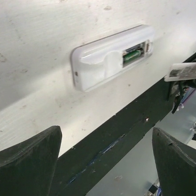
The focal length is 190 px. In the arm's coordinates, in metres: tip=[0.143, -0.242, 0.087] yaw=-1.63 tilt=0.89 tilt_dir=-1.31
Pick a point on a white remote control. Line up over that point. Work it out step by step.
White remote control: at (103, 59)
Going straight down, the gripper lands at: (48, 94)
Offset right in the picture ≈ 0.059 m
Offset up in the picture ≈ 0.023 m
Picture right, in the arm's axes = (cos(yaw), sin(yaw)) = (cos(-1.63), sin(-1.63)) = (-0.059, -0.998)
Picture up, in the arm's axes = (-sin(yaw), cos(yaw)) = (0.998, -0.059)
Move = offset right × picture right + offset up × picture up = 0.059 × (-0.059, -0.998) + 0.023 × (0.998, -0.059) = (0.019, -0.060) m
New position = tip + move = (0.143, -0.242) + (0.019, -0.060) = (0.162, -0.302) m
Length of the move = √(0.019² + (-0.060)²) = 0.063 m
Lined up already (within 0.02 m)? 0.063 ≥ 0.02, so no
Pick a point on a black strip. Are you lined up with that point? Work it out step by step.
Black strip: at (121, 128)
Going straight down, the gripper lands at: (48, 94)
Offset right in the picture ≈ 0.121 m
Offset up in the picture ≈ -0.131 m
Picture right, in the arm's axes = (cos(yaw), sin(yaw)) = (cos(-1.63), sin(-1.63)) = (-0.059, -0.998)
Picture up, in the arm's axes = (-sin(yaw), cos(yaw)) = (0.998, -0.059)
Move = offset right × picture right + offset up × picture up = 0.121 × (-0.059, -0.998) + (-0.131) × (0.998, -0.059) = (-0.138, -0.113) m
New position = tip + move = (0.143, -0.242) + (-0.138, -0.113) = (0.005, -0.355) m
Length of the move = √((-0.138)² + (-0.113)²) = 0.178 m
Lined up (within 0.02 m)? 0.178 ≥ 0.02, so no
